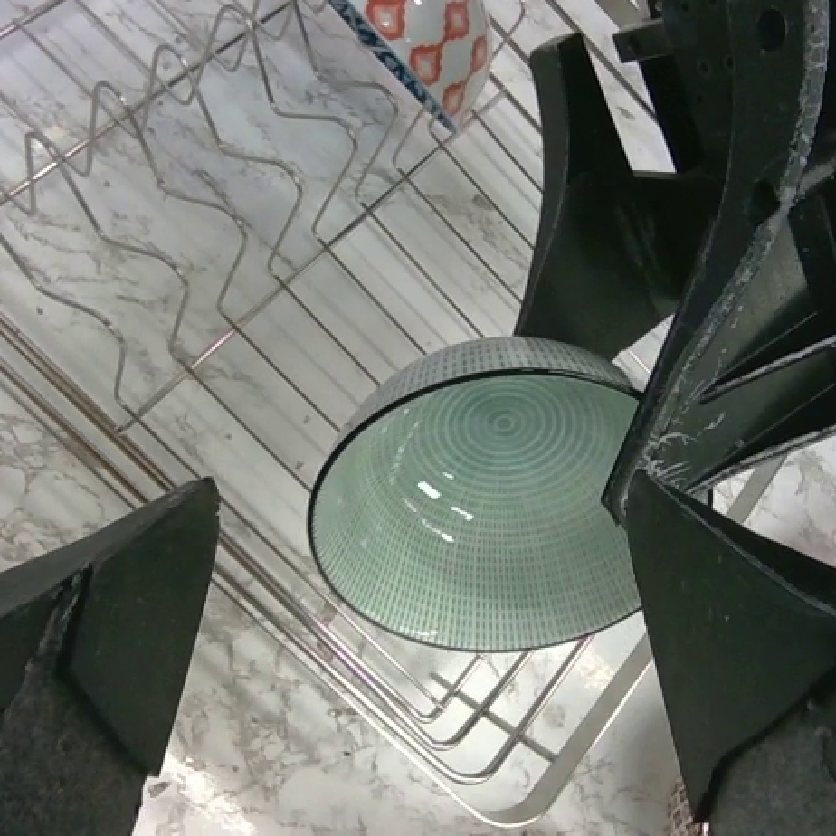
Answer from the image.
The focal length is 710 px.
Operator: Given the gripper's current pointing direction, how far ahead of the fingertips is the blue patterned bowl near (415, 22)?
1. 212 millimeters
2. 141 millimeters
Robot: 1
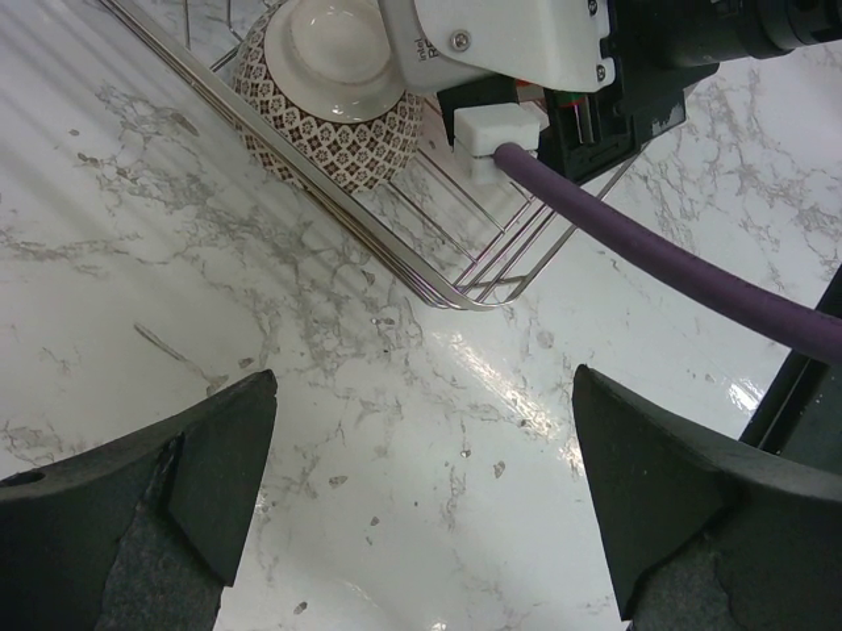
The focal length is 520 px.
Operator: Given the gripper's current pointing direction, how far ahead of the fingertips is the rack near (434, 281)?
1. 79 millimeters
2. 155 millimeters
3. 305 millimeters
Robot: 1
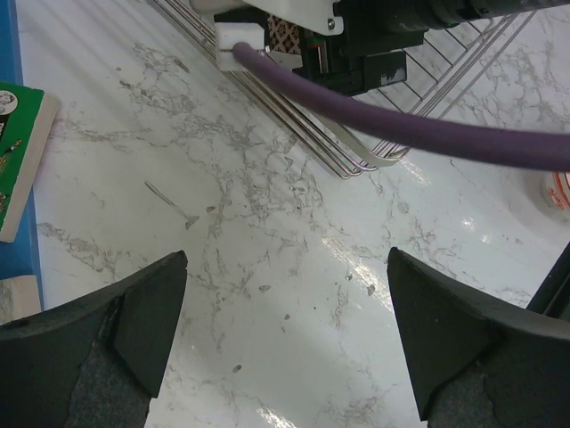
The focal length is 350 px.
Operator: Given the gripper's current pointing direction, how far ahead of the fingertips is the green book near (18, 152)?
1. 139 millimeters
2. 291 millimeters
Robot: 1
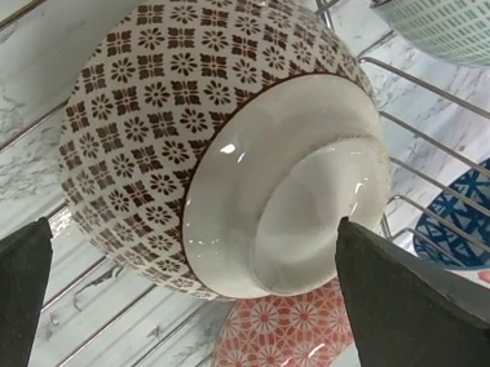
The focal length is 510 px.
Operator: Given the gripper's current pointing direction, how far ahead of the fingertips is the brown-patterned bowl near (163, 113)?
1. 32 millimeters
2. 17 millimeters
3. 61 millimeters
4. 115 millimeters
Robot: 2
